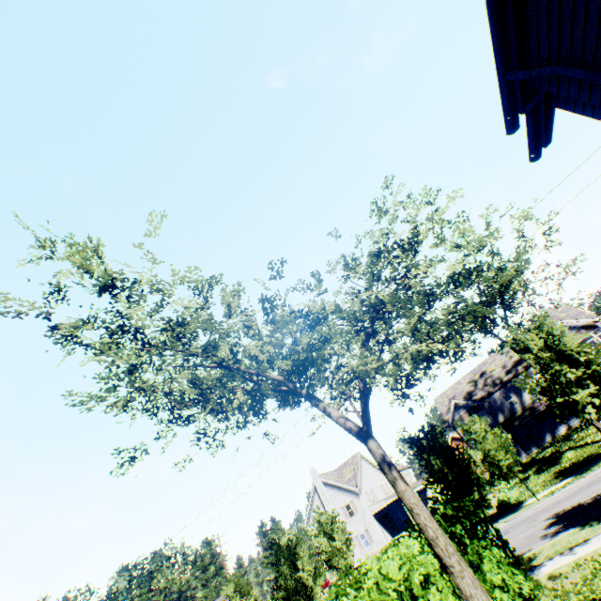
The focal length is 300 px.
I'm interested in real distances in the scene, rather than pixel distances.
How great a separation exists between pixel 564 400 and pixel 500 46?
1352cm

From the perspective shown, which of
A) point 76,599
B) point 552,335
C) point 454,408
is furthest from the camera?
point 76,599

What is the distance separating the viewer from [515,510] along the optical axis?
2183 centimetres

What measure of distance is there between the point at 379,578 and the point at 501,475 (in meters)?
21.2

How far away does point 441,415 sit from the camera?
41594mm

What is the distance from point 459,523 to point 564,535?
687 cm

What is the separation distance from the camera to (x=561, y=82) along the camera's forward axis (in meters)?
4.75

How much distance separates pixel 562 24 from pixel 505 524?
26805 mm

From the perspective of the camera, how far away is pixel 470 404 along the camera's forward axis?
37.6 metres

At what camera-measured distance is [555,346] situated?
13109 millimetres

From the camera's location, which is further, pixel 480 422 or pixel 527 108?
pixel 480 422

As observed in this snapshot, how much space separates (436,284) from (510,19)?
6.91 meters

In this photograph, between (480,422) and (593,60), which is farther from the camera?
(480,422)

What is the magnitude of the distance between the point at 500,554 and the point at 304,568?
13.4 metres

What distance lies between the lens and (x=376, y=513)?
40031 millimetres

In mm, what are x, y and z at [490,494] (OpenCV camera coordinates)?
(19004, 19380, 30031)

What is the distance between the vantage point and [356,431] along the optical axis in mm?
9500

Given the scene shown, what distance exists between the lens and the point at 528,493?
23750mm

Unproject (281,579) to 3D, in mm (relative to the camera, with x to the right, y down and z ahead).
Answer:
(-1155, 16763, 18031)

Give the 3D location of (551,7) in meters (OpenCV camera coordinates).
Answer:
(3.33, -3.89, 3.98)

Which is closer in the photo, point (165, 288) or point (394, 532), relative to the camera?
point (165, 288)

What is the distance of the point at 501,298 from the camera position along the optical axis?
91.0ft

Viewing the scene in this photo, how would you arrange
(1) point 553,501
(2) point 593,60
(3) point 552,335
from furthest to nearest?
(1) point 553,501 → (3) point 552,335 → (2) point 593,60
